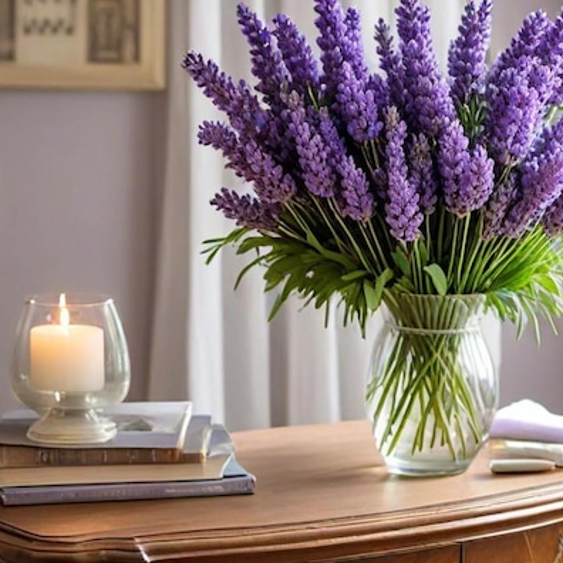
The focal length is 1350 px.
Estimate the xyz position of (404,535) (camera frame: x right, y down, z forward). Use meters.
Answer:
(0.16, 0.34, 1.81)

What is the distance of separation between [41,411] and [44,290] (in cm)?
129

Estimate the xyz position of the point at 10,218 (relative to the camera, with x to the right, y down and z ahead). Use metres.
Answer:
(-0.62, -0.15, 3.11)

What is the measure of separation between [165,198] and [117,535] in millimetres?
1509

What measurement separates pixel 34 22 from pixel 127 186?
429 mm

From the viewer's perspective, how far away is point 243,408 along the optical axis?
312 cm

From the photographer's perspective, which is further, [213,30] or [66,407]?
[213,30]

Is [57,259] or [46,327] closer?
[46,327]

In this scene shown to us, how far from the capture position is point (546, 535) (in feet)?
6.57

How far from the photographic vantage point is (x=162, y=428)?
6.25ft

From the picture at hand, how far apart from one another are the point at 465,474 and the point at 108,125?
56.5 inches

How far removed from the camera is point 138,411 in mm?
2006

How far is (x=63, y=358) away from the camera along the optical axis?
181 centimetres

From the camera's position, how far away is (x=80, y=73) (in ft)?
10.1

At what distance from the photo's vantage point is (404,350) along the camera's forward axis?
6.53ft

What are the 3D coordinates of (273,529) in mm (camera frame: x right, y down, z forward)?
(-10, 321, 1757)

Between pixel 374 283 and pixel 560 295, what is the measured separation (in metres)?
0.32

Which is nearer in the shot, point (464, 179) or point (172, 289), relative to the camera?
point (464, 179)

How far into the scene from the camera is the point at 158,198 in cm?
314

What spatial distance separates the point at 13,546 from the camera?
1.65 meters

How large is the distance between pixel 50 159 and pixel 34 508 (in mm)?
1459
